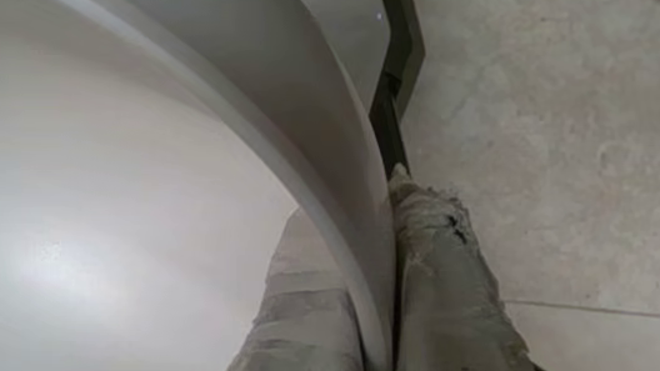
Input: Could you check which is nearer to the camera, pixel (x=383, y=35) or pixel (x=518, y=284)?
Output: pixel (x=383, y=35)
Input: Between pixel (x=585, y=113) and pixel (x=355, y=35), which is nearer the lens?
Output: pixel (x=355, y=35)
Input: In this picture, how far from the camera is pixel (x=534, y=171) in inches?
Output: 28
